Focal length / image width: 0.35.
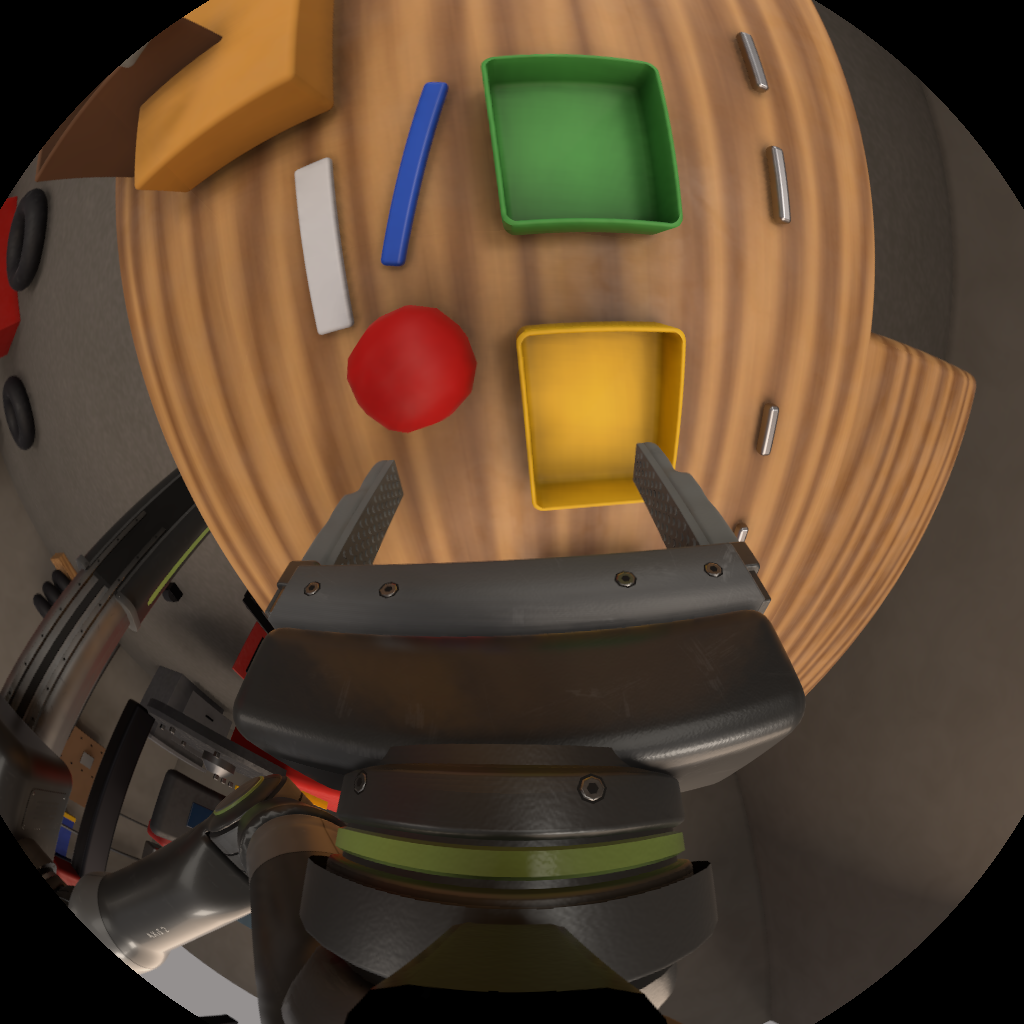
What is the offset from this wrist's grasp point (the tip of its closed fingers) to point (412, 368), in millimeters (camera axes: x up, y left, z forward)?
(49, 50, -3)

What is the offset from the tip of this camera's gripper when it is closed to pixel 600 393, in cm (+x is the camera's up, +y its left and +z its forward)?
(6.1, -5.9, 6.8)

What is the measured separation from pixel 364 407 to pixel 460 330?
0.221 ft

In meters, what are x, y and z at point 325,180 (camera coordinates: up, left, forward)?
(0.212, 0.119, 0.136)

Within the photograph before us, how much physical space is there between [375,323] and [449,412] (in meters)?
0.065

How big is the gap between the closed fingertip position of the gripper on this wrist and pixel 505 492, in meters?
0.119

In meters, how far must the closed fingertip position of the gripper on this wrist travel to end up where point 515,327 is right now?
0.109

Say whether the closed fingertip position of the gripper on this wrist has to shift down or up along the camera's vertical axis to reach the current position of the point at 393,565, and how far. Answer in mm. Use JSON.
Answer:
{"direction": "down", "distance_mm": 33}

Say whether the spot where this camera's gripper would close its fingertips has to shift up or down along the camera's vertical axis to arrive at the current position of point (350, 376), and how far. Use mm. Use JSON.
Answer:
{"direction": "up", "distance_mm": 52}

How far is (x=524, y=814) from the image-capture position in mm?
30

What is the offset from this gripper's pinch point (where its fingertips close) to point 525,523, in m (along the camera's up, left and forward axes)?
(-0.030, -0.010, 0.136)

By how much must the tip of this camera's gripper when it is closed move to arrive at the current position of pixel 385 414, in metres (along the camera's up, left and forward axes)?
(0.031, 0.068, 0.013)

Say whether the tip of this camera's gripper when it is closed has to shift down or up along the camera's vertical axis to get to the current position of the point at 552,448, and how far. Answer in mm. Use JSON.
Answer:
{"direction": "up", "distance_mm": 26}

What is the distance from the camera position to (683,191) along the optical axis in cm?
14.7

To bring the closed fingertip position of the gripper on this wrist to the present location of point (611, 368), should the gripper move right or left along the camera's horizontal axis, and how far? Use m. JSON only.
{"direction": "right", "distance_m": 0.065}

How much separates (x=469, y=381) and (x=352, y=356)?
66 millimetres

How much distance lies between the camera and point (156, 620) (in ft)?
6.802

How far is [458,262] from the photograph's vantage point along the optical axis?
0.184 metres

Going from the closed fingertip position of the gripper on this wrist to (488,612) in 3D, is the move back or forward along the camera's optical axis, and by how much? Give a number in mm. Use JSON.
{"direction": "back", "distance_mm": 96}

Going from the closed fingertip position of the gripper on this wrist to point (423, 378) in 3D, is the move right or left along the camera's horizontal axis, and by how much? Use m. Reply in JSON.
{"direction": "left", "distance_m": 0.045}
